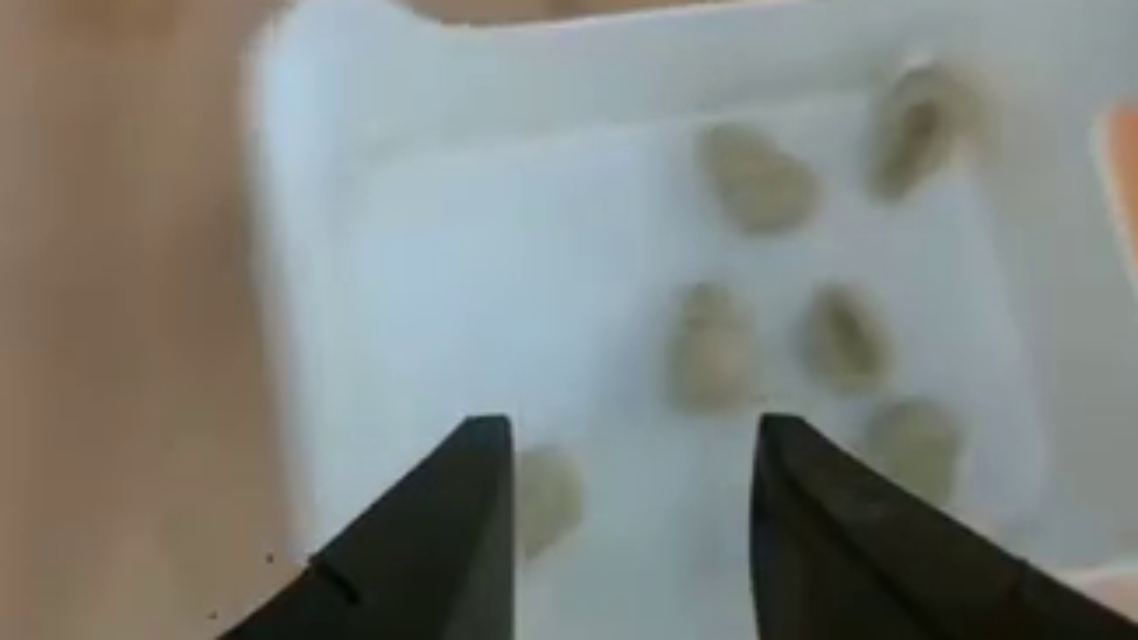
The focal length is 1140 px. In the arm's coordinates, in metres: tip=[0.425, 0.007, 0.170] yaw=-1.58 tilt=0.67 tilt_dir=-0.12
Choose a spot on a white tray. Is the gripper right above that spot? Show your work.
White tray: at (495, 229)
Where the gripper would land: (526, 587)
Gap right in the picture ≈ -0.010 m
Gap up in the picture ≈ 0.089 m
Picture right, in the arm's axes = (cos(yaw), sin(yaw)) = (cos(-1.58), sin(-1.58)) = (-0.009, -1.000)
Picture up, in the arm's axes = (-sin(yaw), cos(yaw)) = (1.000, -0.009)
Move = gap right × picture right + gap up × picture up = -0.010 × (-0.009, -1.000) + 0.089 × (1.000, -0.009) = (0.089, 0.009) m
New position = tip + move = (0.425, 0.007) + (0.089, 0.009) = (0.514, 0.016) m
Length of the move = √(0.089² + 0.009²) = 0.089 m
Lined up (within 0.02 m)? 0.089 ≥ 0.02, so no
